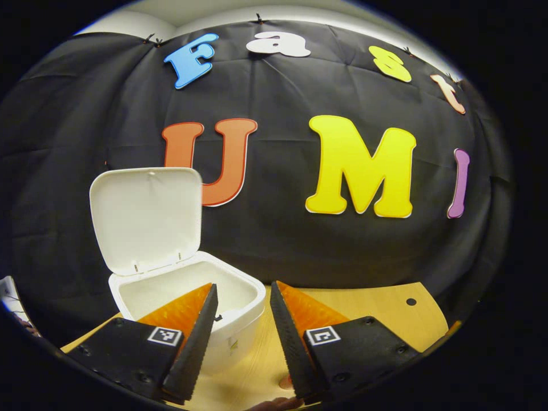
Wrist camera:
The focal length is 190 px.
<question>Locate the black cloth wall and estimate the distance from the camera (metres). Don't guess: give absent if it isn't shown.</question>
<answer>(283, 239), 0.496 m</answer>
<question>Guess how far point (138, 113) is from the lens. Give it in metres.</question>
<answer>It's about 0.455 m away.</answer>
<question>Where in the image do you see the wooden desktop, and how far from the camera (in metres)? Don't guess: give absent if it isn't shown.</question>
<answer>(381, 311), 0.418 m</answer>
